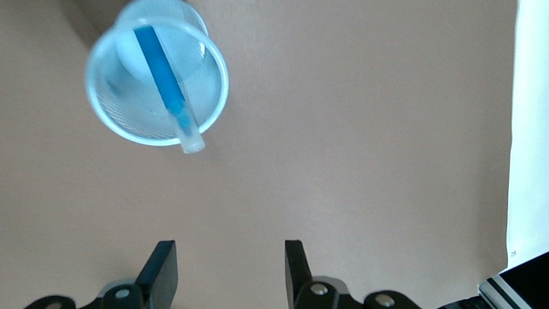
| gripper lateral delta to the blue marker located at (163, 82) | left 5.0 cm |
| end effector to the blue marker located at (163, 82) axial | 9.3 cm |
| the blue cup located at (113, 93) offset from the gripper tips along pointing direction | 9.9 cm |
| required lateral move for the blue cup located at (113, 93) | left |
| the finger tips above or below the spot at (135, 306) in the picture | above |
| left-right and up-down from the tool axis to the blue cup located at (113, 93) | left 8.7 cm and up 7.3 cm |
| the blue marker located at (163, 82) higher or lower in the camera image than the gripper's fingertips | higher |
